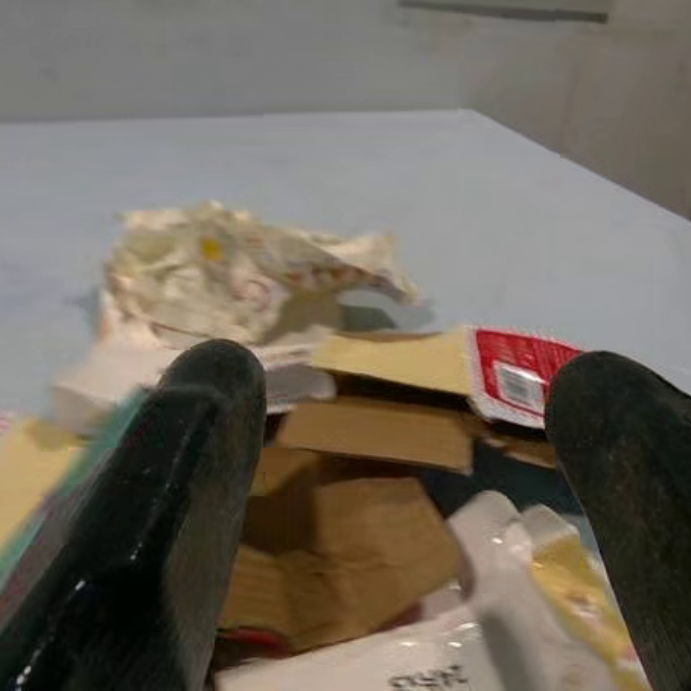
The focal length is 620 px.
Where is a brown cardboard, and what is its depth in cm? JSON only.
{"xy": [338, 554], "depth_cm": 18.0}
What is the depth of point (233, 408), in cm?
8.2
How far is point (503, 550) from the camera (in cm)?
16.8
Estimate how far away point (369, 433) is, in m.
0.191
